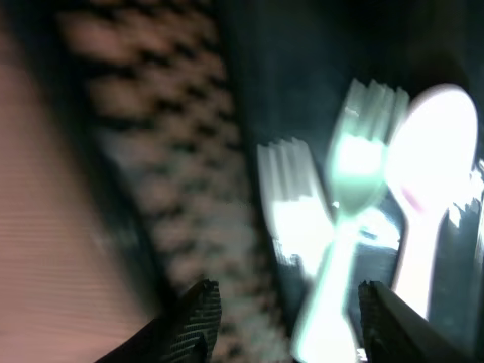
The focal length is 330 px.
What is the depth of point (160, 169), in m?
0.166
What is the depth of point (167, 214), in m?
0.179
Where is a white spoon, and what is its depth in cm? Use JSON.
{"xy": [432, 147], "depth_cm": 13.3}
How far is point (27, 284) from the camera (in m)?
0.230
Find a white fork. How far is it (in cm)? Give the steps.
Location: (295, 211)
Edges: (265, 219), (323, 201)
Size in the image = √((323 − 265)² + (219 − 201)²) = 61 px
Actual size ≈ 3.1 cm
Depth = focal length × actual size / size in the image = 330 × 3.1 / 61 = 16.8 cm
